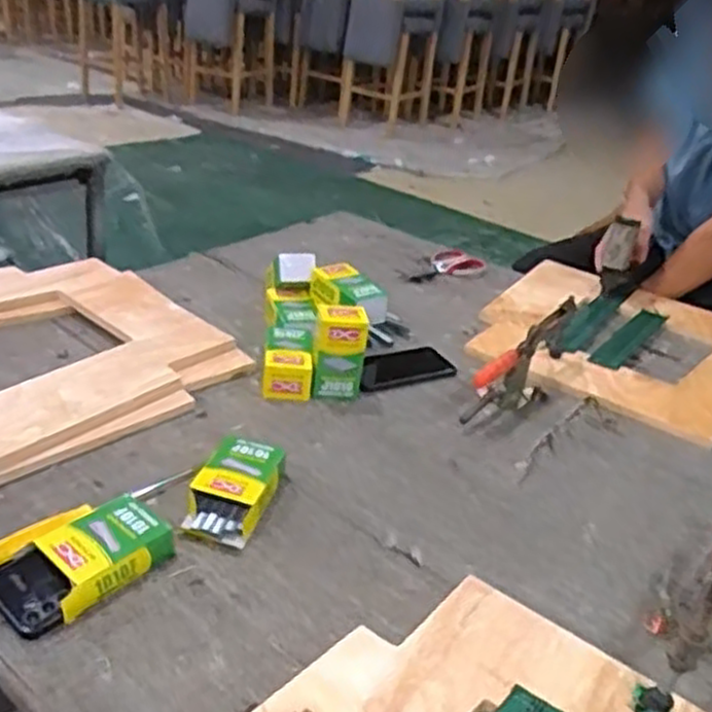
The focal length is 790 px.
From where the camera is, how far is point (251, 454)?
893 millimetres

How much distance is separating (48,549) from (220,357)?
446 millimetres

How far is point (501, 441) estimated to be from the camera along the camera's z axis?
3.437 ft

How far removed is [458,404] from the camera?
3.660 ft

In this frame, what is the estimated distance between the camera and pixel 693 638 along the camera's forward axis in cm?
64.3

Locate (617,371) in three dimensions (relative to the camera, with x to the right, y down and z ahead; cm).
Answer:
(39.6, 2.4, 123.5)

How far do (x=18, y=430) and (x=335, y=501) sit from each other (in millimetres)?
369

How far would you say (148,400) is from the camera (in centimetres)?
98.6

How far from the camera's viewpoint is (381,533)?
849 mm

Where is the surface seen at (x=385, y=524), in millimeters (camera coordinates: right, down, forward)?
(31, 184, 869)

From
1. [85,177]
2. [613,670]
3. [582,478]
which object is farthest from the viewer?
[85,177]

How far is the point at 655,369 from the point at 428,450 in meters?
0.47

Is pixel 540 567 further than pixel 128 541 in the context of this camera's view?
Yes

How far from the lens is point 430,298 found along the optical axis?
1.42 meters

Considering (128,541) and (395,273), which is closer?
(128,541)

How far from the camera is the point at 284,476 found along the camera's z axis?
0.91 metres

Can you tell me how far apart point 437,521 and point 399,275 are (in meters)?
0.68

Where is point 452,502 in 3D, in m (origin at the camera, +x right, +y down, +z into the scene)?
(0.110, 0.169, 0.924)

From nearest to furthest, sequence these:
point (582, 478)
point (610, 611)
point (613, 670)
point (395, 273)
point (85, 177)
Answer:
point (613, 670) → point (610, 611) → point (582, 478) → point (395, 273) → point (85, 177)

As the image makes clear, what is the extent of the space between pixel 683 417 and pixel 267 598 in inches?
27.18

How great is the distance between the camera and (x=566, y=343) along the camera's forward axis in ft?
4.23

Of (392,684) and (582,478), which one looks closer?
(392,684)

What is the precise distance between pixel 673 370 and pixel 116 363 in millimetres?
854
